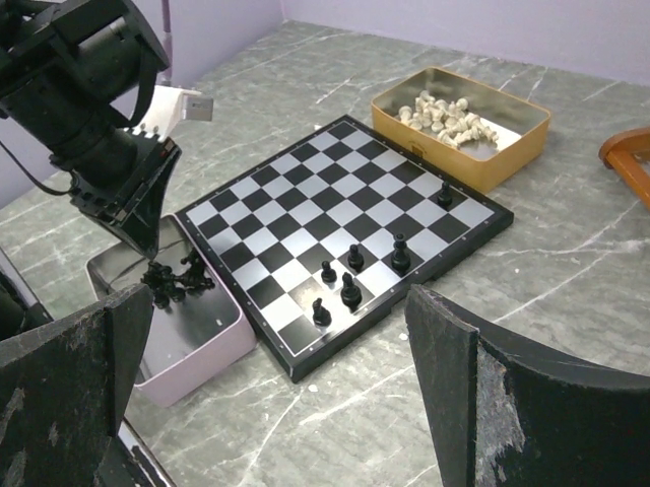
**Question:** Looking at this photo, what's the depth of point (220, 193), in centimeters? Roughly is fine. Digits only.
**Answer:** 56

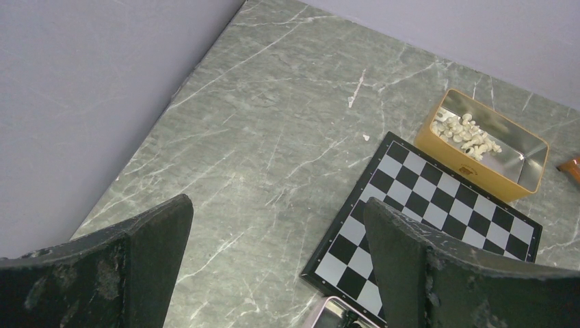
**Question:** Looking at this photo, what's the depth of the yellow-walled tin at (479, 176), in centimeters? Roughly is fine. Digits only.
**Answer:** 48

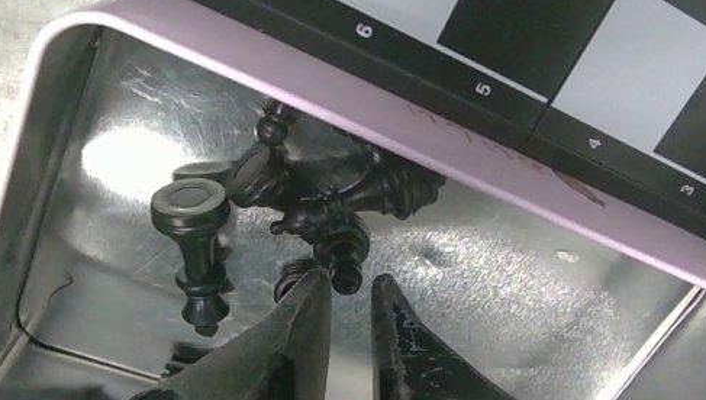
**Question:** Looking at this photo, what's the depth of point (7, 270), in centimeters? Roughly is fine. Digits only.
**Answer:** 15

